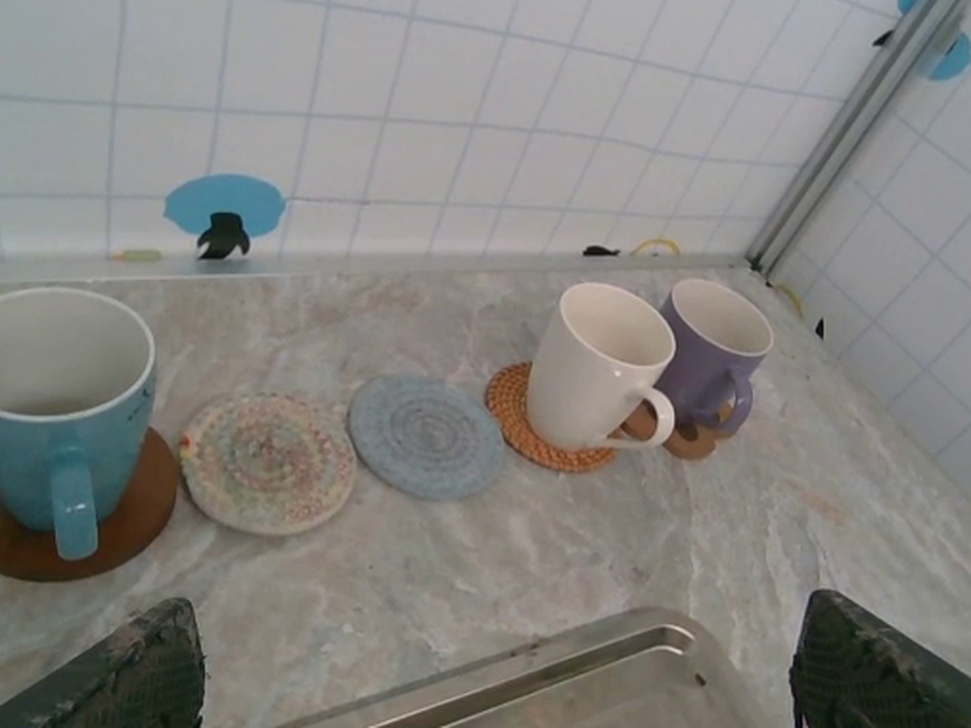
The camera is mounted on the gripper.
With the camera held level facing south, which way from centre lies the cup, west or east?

east

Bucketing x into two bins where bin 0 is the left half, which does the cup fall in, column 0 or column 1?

column 0

